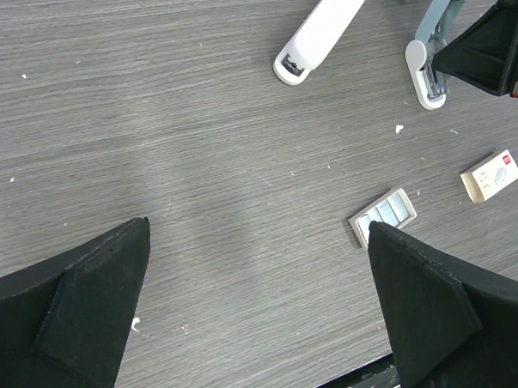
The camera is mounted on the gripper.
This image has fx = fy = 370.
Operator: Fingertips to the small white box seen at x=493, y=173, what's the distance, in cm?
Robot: 30.5 cm
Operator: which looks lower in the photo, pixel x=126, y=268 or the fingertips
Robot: pixel x=126, y=268
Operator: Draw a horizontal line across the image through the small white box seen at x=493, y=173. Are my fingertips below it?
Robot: yes
